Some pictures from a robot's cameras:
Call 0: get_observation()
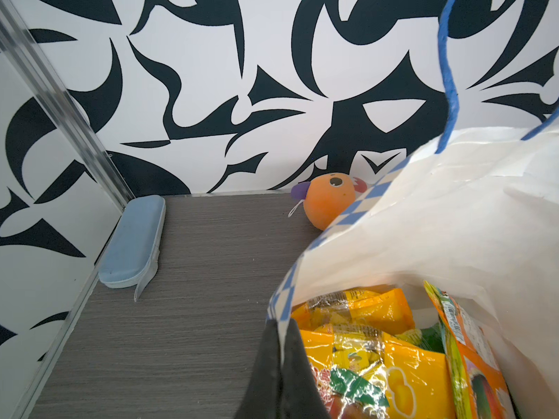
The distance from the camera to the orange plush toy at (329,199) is 0.382 m.
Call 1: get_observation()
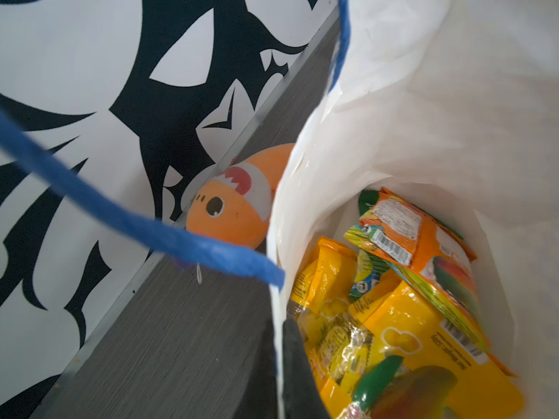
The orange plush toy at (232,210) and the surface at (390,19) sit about 0.218 m from each other.
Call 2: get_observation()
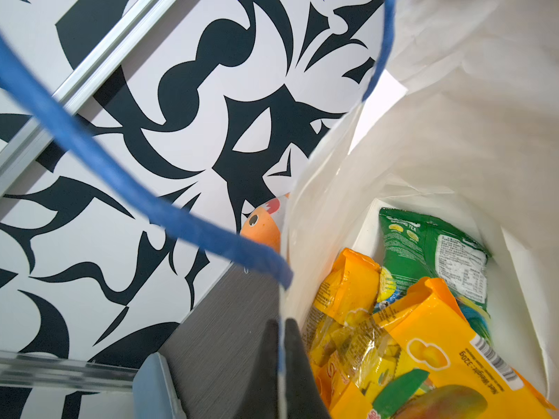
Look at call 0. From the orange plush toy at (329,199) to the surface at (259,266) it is 0.162 m.
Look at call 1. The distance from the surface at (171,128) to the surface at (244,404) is 0.334 m.
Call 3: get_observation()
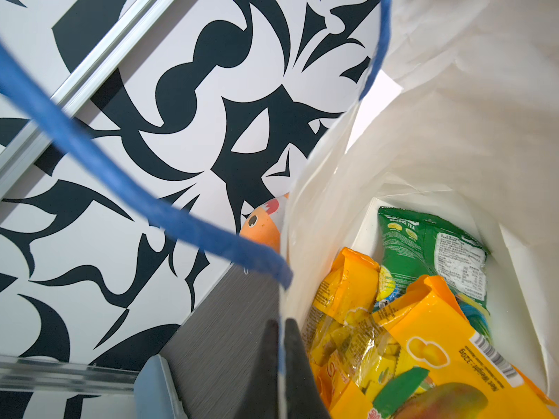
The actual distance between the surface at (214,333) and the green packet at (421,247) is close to 0.421 m.
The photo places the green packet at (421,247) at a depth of 0.250 m.
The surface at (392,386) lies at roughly 0.174 m from the camera.
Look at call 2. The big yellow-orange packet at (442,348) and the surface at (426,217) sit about 0.120 m from each other.
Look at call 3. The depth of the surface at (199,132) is 0.452 m.
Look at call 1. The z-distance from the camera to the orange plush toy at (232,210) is 0.269 m.
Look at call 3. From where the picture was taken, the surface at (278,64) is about 0.483 m away.
